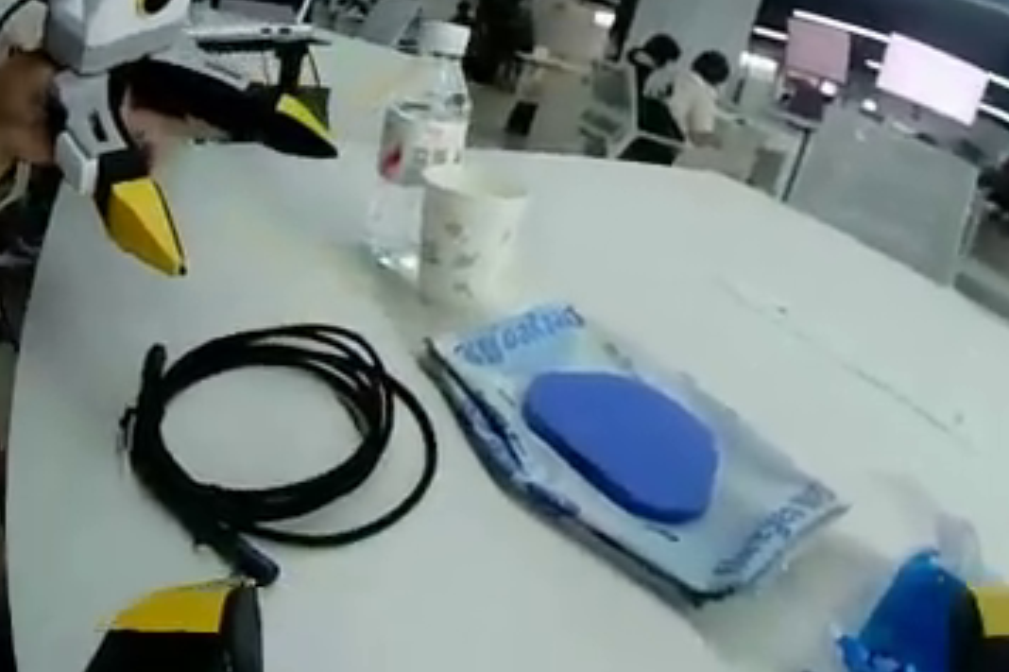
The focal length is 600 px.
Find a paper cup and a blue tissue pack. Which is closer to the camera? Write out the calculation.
Paper cup: at (474, 208), depth ≈ 35.1 cm
Blue tissue pack: at (582, 426), depth ≈ 29.2 cm
Compare the depths: 29.2 < 35.1
Closer to the camera: blue tissue pack
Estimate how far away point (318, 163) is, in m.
0.609
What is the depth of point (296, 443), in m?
0.242
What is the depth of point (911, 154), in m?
1.443
